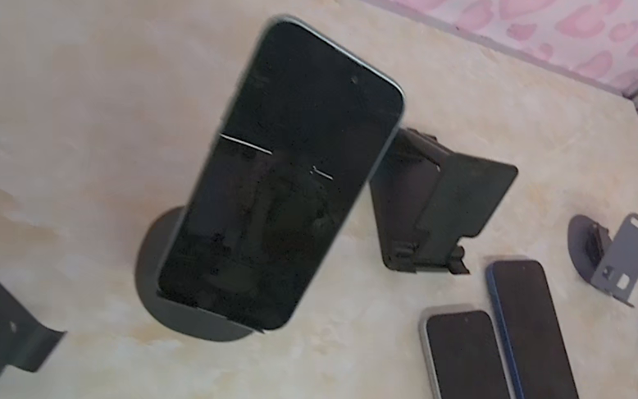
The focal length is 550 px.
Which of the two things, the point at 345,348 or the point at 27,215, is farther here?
the point at 345,348

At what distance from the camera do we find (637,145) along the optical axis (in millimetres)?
699

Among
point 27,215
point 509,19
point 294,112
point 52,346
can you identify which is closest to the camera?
point 294,112

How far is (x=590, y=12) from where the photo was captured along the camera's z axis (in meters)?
0.641

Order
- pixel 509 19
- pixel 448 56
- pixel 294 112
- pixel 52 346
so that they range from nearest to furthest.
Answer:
pixel 294 112 < pixel 52 346 < pixel 448 56 < pixel 509 19

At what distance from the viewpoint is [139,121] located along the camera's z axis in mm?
401

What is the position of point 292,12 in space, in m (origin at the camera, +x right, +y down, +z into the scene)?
(-0.016, -0.144, 0.506)

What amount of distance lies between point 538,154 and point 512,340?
23.2cm

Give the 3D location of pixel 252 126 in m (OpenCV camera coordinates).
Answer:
(-0.027, -0.029, 0.271)

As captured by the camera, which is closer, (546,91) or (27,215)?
(27,215)

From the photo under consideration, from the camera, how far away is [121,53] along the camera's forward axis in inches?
16.43

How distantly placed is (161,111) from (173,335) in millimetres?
144

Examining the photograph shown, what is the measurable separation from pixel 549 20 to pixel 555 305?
13.31 inches

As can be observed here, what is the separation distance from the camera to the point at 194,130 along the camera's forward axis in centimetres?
41.4

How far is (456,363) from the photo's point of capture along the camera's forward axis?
40.3cm

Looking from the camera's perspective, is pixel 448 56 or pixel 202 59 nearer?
pixel 202 59

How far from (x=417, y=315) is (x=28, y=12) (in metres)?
0.309

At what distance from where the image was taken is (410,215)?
451 mm

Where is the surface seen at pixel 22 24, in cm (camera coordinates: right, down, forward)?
(-16.9, -9.4, 39.7)

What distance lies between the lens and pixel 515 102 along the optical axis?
1.989 feet

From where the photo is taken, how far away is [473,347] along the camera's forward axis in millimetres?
417

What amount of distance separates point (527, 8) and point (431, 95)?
0.191 metres

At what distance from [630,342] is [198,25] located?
1.606ft
